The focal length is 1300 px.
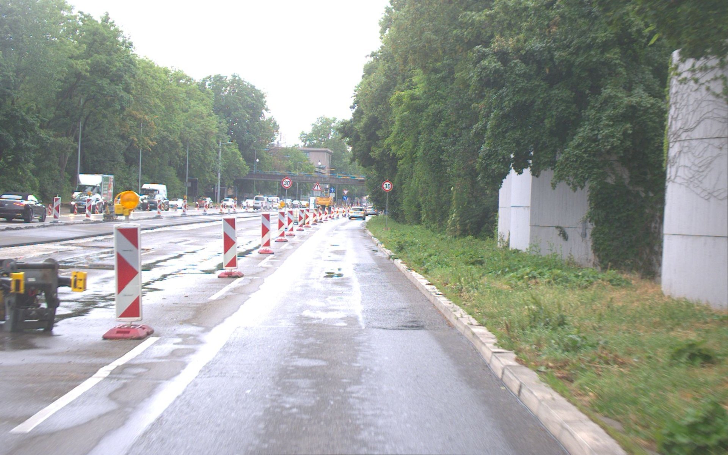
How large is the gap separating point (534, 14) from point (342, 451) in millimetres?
24636

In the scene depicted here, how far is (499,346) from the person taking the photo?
43.8 feet

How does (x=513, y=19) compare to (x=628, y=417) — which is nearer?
(x=628, y=417)

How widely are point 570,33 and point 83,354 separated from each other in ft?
61.3

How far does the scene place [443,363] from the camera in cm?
1280

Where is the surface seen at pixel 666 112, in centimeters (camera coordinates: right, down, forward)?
(616, -222, 2629)

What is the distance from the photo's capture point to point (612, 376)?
34.6ft

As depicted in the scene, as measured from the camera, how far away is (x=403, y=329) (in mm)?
16419

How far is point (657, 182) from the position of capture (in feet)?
90.9

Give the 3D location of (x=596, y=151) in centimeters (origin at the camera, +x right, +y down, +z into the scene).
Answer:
(483, -145, 2677)

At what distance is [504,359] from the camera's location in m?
12.3

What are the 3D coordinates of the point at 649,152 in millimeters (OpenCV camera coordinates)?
(6160, -1506, 27807)

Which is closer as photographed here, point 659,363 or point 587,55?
point 659,363

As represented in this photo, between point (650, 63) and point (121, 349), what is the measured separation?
70.8ft

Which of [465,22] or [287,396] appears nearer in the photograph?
[287,396]

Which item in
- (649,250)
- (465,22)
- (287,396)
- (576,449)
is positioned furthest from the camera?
(465,22)

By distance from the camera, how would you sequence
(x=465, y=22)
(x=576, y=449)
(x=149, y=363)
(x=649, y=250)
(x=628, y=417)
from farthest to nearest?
(x=465, y=22) → (x=649, y=250) → (x=149, y=363) → (x=628, y=417) → (x=576, y=449)

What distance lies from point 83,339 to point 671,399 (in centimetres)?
716

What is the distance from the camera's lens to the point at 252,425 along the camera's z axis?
9035 millimetres

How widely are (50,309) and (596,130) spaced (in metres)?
15.1

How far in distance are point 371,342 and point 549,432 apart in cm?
566

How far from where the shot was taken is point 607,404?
367 inches

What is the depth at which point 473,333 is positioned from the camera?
51.1 ft
